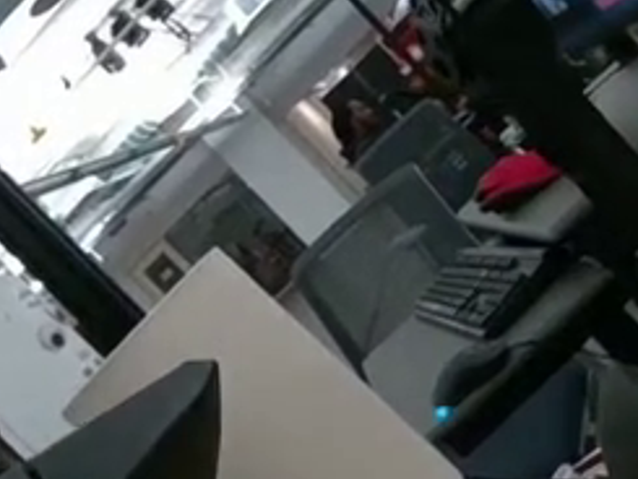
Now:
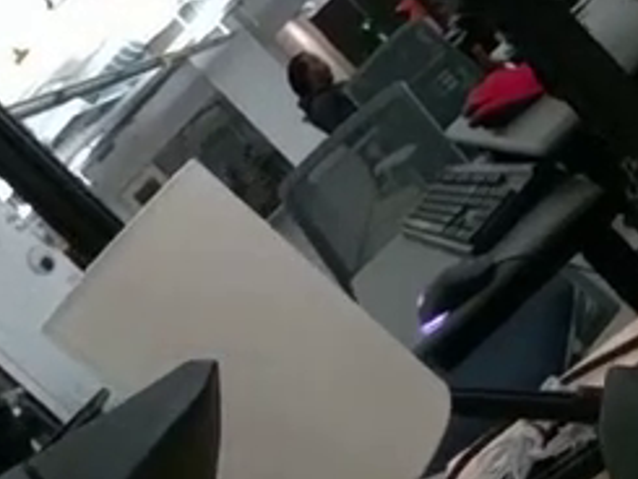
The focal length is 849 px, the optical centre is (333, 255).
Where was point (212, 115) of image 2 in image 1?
[223, 192]
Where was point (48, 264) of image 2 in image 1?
[58, 340]
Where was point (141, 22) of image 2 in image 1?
[156, 101]
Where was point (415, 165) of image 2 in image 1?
[426, 246]
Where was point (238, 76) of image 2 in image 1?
[250, 155]
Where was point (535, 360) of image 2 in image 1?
[551, 454]
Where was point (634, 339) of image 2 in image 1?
out of view
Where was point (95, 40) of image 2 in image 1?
[110, 119]
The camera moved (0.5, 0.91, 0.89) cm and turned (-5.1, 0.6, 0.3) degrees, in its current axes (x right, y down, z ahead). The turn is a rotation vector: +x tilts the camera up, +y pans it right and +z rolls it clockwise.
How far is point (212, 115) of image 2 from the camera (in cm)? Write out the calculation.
In image 1: (223, 192)
Lens distortion: small
With the camera's turn undone = (223, 192) rotated by (5.1, -0.6, -0.3) degrees = (212, 116)
Disparity in y = 116 - 115 = 1 px, too small to triangulate
Estimated depth ≈ 508.1 cm
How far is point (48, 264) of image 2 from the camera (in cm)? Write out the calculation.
In image 1: (58, 340)
Lens distortion: small
With the camera's turn undone = (58, 340) rotated by (5.1, -0.6, -0.3) degrees = (50, 266)
Disparity in x = 50 - 48 = 2 px, too small to triangulate
Estimated depth ≈ 440.5 cm
